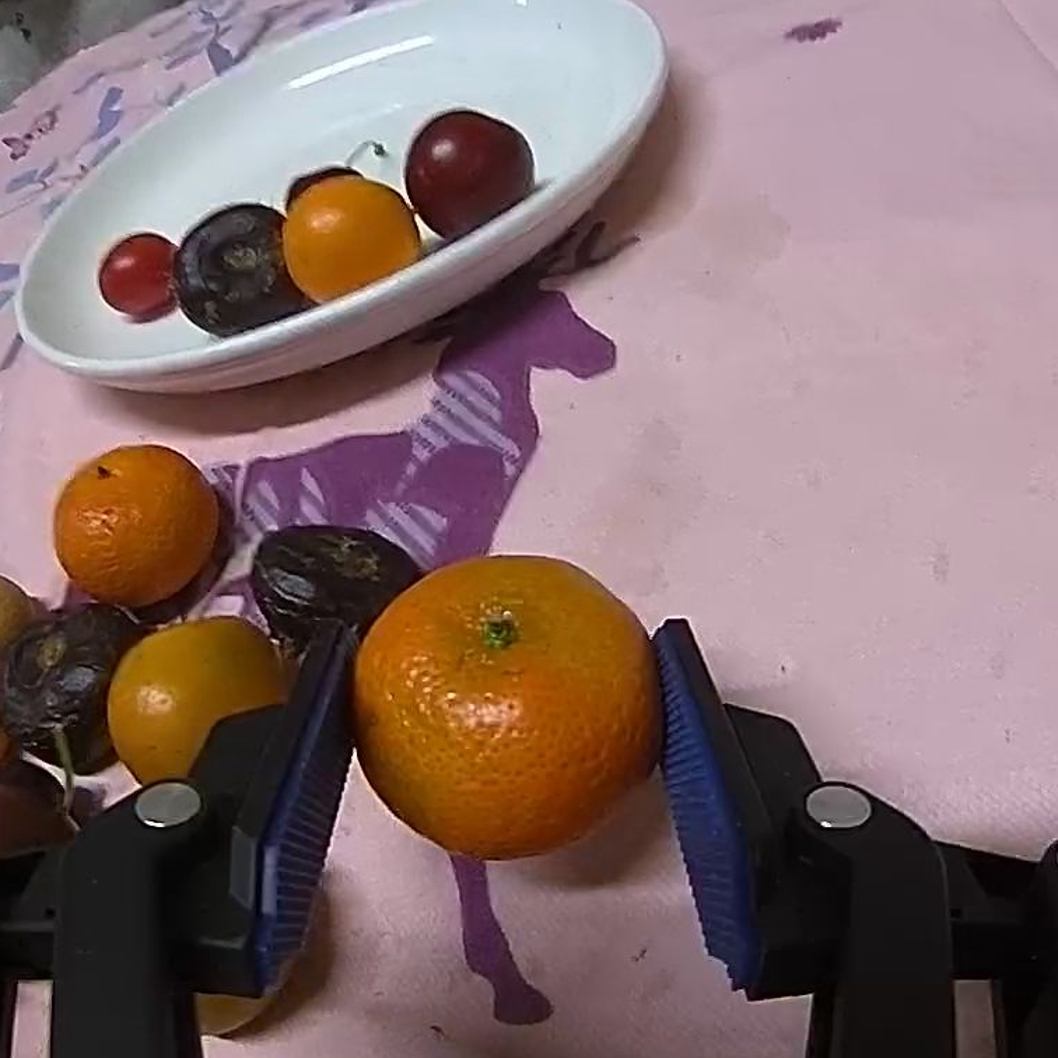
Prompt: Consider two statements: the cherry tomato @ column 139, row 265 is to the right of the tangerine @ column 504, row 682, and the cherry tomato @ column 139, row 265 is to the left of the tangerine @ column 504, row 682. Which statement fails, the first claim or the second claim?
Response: the first claim

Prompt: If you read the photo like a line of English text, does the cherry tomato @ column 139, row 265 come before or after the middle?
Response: before

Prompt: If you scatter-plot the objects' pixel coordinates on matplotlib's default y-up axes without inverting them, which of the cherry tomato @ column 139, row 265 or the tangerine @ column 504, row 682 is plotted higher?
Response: the tangerine

